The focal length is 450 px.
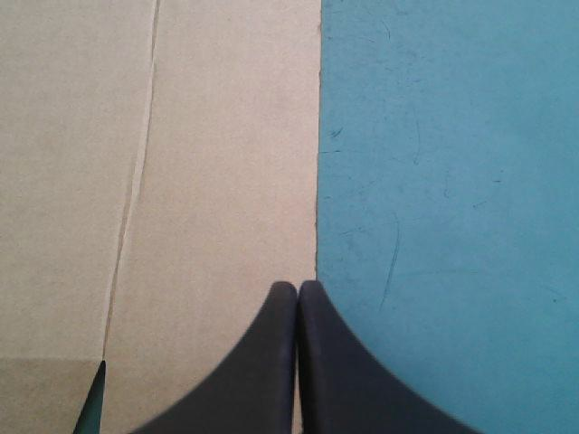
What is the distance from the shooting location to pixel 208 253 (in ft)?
0.74

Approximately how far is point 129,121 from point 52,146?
0.04m

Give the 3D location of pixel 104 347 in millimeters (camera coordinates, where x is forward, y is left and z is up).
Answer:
(211, 86, -71)

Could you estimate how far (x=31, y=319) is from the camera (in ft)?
0.71

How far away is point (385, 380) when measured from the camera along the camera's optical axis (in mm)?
74

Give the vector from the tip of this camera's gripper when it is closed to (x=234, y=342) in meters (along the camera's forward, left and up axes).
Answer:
(0.088, 0.027, -0.037)

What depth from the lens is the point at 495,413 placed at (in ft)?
0.65

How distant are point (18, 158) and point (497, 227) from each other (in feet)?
0.83

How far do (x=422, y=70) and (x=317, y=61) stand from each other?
60 millimetres

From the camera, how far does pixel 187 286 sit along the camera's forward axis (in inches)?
8.63

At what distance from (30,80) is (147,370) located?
0.574 ft

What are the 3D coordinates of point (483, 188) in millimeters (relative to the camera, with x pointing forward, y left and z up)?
(233, -101, 4)

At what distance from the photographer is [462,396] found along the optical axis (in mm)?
202

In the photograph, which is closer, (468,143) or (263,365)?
(263,365)

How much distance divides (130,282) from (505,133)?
0.687 feet

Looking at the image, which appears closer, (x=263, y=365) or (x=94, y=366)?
(x=263, y=365)

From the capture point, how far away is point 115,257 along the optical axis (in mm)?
224

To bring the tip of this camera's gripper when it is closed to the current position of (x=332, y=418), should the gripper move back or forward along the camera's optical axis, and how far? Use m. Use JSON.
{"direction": "back", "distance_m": 0.060}

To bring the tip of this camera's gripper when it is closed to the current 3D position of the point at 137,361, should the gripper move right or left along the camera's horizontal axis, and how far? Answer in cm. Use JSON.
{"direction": "left", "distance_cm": 7.1}

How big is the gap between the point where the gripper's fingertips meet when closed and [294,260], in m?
0.10

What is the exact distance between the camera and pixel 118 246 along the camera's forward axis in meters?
0.23

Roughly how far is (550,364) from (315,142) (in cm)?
15.4

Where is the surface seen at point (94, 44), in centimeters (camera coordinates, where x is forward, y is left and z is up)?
(26.5, 11.4, 8.9)

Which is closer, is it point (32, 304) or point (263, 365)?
point (263, 365)

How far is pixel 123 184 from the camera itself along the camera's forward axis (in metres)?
0.24
